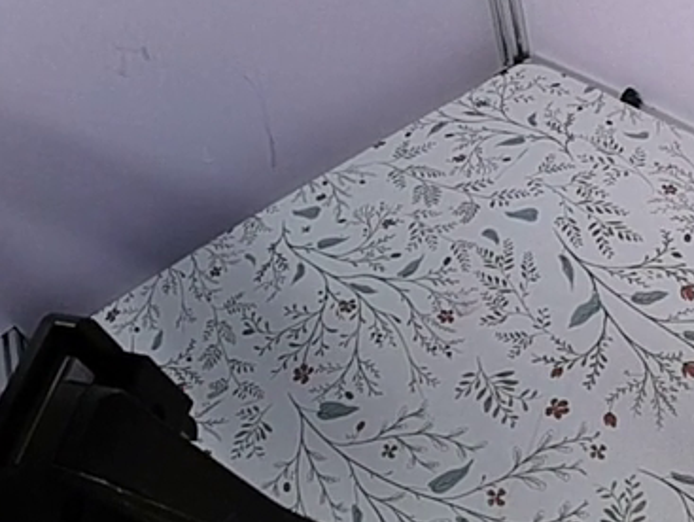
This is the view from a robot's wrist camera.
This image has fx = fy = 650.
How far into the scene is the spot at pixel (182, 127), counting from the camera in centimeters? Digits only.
68.1

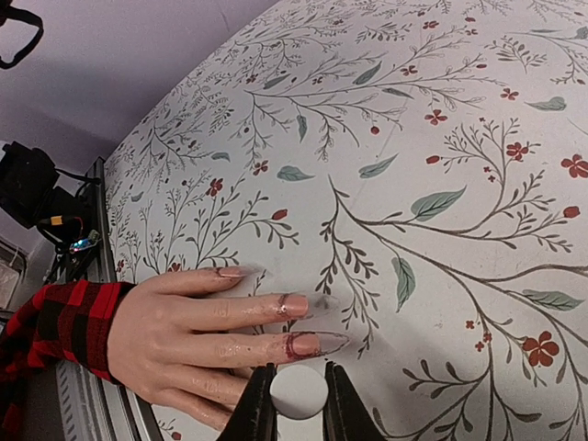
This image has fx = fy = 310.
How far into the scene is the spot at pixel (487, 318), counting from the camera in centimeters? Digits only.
11.0

